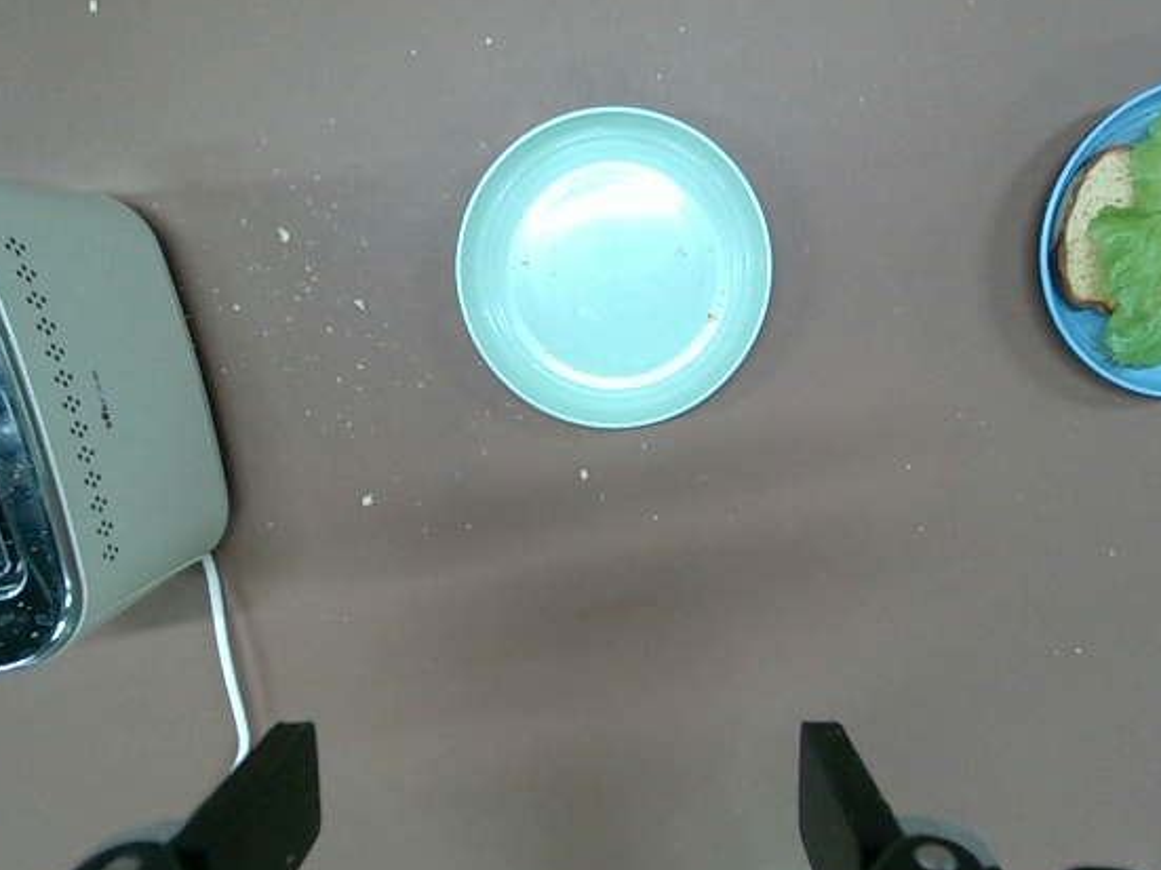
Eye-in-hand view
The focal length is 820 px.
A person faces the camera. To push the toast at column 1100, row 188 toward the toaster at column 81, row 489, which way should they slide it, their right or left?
right
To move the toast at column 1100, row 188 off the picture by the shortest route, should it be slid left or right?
right
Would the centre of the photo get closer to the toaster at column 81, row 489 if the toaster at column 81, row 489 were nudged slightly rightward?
yes
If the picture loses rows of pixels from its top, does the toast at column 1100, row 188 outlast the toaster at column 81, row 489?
no
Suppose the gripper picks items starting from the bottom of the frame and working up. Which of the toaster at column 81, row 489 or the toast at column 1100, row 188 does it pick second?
the toast
